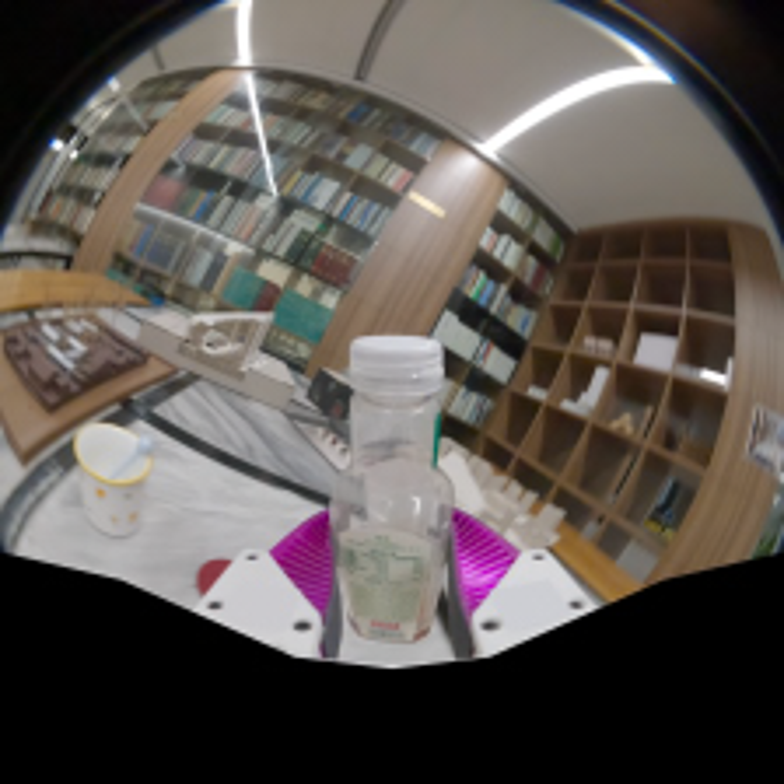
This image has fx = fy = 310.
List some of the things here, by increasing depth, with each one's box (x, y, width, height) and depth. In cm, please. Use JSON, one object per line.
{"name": "red round object", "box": [196, 560, 35, 35], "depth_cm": 23.9}
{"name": "wooden cubby shelf", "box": [595, 364, 73, 77], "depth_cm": 185.0}
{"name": "bookshelf", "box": [108, 70, 333, 301], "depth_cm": 194.0}
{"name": "wooden cubby shelf", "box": [564, 427, 76, 81], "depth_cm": 195.4}
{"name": "teal book", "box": [220, 266, 46, 46], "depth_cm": 205.7}
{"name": "wooden cubby shelf", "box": [602, 228, 42, 34], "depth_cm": 219.1}
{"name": "teal book", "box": [273, 290, 59, 53], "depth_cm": 221.1}
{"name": "wooden cubby shelf", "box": [588, 262, 49, 42], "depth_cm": 225.4}
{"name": "wooden cubby shelf", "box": [522, 406, 62, 66], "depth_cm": 237.6}
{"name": "wooden cubby shelf", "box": [511, 346, 53, 50], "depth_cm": 274.7}
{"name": "bookshelf", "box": [430, 182, 137, 284], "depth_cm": 295.8}

